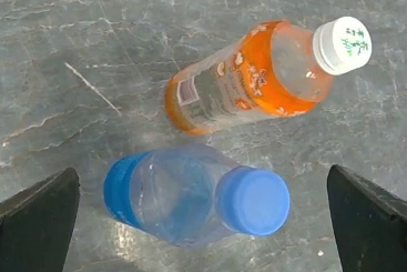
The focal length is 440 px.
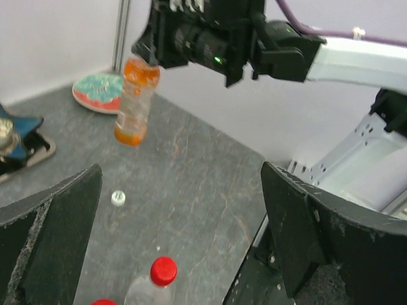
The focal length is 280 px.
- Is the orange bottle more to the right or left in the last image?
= left
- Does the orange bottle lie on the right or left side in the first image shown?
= right
